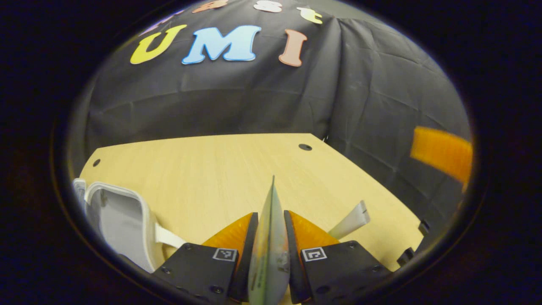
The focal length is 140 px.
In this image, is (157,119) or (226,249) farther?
(157,119)

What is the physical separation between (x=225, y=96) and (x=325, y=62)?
67.5 centimetres

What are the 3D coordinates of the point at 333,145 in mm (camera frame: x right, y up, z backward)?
(432, 78, -868)

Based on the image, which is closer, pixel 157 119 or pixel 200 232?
pixel 200 232

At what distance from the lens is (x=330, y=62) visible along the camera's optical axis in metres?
0.613

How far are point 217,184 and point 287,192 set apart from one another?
0.555ft

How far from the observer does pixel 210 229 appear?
0.203 meters

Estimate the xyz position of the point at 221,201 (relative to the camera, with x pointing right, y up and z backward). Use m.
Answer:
(-0.109, -0.117, -0.269)

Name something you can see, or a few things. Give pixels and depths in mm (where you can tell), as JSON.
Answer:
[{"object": "small white suitcase", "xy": [116, 214]}, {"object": "pale tube", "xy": [350, 220]}, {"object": "wooden table", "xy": [211, 169], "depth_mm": 341}, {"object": "tabletop", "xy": [304, 147], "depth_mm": 556}, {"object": "flat green skin care packet", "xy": [269, 258]}]

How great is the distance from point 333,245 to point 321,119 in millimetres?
930

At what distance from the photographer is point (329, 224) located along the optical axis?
0.767ft

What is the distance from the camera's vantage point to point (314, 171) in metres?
0.408

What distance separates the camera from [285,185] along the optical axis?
330 millimetres

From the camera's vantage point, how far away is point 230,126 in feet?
2.295

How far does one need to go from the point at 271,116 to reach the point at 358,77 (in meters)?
0.650

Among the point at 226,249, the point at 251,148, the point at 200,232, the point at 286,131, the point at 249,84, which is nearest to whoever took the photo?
the point at 226,249

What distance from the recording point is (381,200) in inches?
12.32

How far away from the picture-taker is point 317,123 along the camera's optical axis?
0.881 metres
